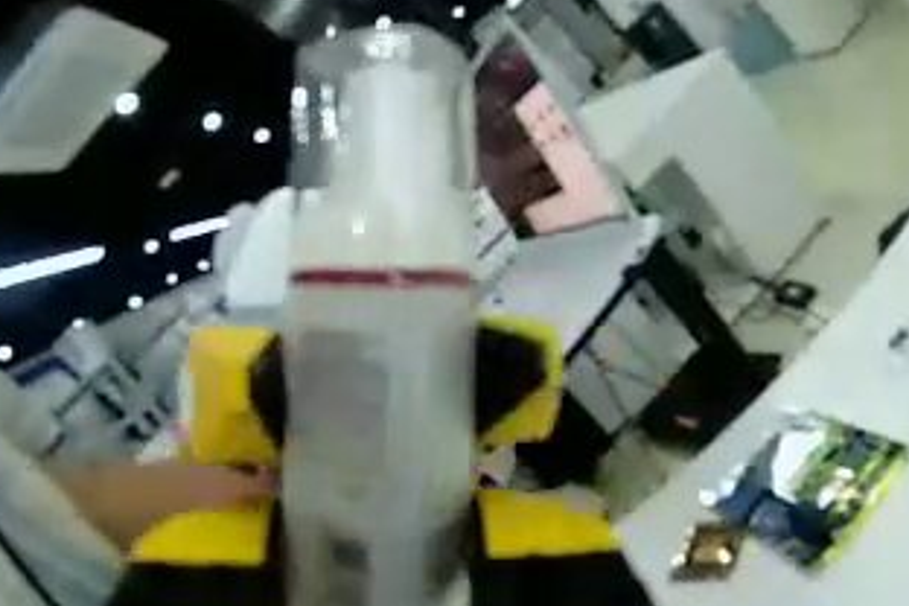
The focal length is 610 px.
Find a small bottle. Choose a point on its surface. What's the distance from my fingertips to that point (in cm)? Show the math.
Where the fingertips would meet: pixel (428, 477), depth ≈ 12.8 cm
Small bottle: pixel (386, 304), depth ≈ 9.0 cm
Forward = object depth - fingertip depth = 9.0 - 12.8 = -3.8 cm
Right of the fingertips ≈ -1.0 cm
Down from the fingertips ≈ -4.4 cm
Straight-line distance = √(forward² + right² + down²) = √((-3.8)² + (-1.0)² + (-4.4)²) = 5.9 cm
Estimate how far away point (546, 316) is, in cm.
59.4
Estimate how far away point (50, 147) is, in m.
2.695
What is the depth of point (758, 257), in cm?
179.4
